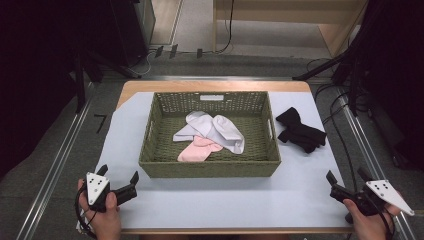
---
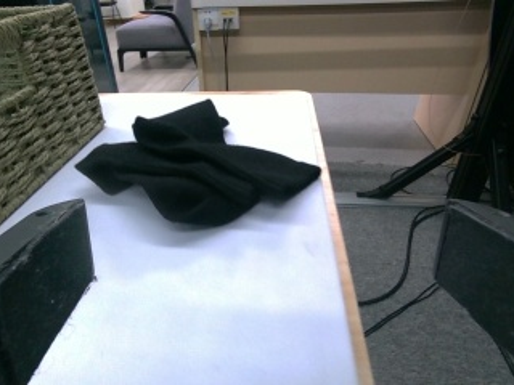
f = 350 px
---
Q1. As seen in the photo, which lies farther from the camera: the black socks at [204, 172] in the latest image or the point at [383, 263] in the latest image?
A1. the point at [383, 263] in the latest image

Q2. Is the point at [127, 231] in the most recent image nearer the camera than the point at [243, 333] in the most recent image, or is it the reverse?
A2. the point at [243, 333] in the most recent image

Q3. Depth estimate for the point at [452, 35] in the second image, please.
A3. 1.394 m

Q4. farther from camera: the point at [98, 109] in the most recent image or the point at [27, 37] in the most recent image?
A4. the point at [98, 109] in the most recent image

